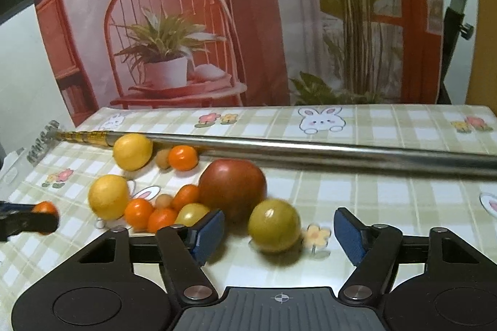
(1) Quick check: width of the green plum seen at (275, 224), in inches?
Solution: 1.9 in
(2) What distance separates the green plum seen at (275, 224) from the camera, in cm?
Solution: 22.6 cm
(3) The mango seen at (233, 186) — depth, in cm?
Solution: 25.6 cm
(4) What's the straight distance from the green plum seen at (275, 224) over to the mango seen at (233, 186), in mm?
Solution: 58 mm
